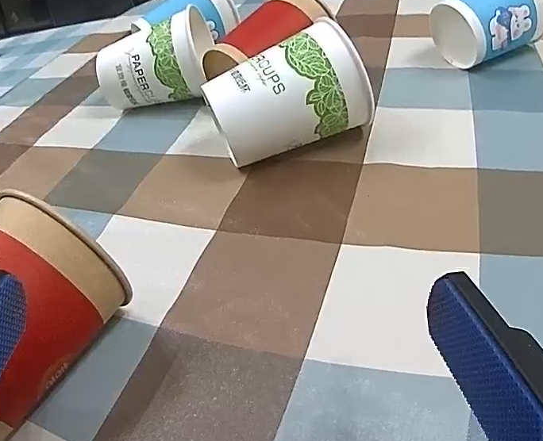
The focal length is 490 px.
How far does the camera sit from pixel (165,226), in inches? 10 inches
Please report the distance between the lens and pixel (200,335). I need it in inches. 8 inches
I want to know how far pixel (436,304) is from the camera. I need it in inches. 4 inches
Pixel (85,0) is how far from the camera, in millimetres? 1898 millimetres
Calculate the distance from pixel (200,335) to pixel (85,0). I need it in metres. 2.14 metres
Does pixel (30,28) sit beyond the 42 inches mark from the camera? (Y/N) Y
